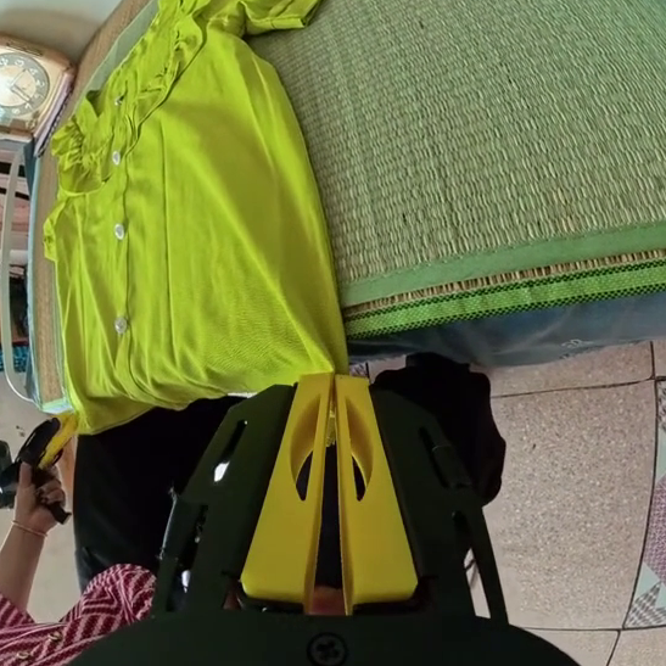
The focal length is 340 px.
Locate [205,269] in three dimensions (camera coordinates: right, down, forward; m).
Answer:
(-0.109, -0.057, 0.281)

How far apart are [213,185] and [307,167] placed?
10.6cm

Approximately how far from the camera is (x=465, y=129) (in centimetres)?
17.0

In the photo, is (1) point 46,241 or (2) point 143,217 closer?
(2) point 143,217

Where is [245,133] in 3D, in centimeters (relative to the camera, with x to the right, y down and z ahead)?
(-7.3, -17.4, 26.5)

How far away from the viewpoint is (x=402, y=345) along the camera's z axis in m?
0.218

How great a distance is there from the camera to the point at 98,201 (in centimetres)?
46.6

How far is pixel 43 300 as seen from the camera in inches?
27.64

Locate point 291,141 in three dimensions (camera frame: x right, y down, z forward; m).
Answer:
(-0.029, -0.139, 0.228)

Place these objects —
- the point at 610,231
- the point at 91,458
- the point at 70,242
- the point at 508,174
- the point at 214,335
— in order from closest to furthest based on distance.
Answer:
1. the point at 610,231
2. the point at 508,174
3. the point at 214,335
4. the point at 91,458
5. the point at 70,242

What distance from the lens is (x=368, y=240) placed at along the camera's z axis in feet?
0.653

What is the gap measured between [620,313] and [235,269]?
10.05 inches

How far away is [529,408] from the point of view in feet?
2.031

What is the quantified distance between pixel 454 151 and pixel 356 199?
6.5 cm

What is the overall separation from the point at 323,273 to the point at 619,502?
0.763m

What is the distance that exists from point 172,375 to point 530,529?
771 mm

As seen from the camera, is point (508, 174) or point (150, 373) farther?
point (150, 373)

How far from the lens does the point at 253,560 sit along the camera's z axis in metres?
0.057

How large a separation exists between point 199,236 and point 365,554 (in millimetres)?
296

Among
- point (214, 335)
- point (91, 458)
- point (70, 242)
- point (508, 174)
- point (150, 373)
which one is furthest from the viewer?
point (70, 242)

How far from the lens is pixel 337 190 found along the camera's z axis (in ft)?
0.698

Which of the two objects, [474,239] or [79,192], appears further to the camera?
[79,192]

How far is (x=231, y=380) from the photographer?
0.277 meters
